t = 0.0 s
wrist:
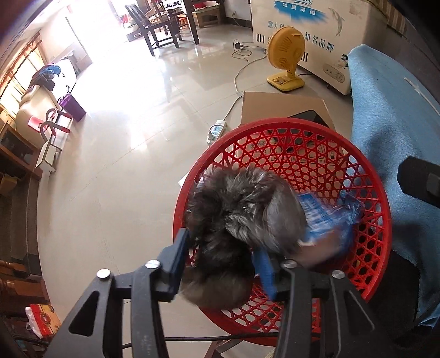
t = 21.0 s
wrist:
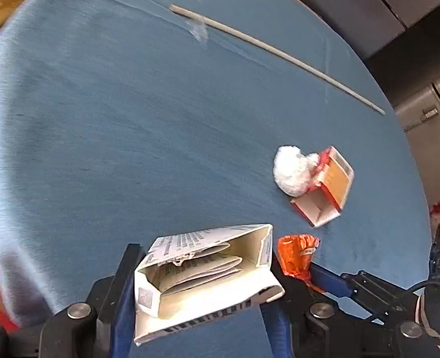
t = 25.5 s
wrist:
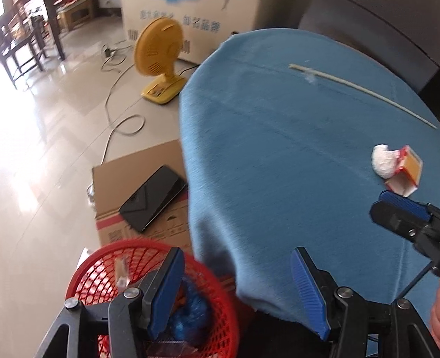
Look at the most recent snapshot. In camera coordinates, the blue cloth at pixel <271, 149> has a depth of 270 mm.
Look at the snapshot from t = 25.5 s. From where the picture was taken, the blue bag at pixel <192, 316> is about 260 mm away.
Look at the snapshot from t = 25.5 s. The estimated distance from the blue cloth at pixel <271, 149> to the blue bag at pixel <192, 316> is 260 mm.
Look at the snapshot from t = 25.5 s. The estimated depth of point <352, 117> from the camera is 327 mm.
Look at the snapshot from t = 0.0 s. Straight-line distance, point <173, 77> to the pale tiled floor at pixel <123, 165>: 898 mm.
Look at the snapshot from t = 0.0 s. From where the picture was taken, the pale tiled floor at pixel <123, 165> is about 914 mm away.
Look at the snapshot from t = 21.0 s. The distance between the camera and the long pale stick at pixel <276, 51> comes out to 461 mm.
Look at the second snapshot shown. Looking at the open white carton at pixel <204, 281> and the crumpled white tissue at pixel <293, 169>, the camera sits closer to the open white carton.
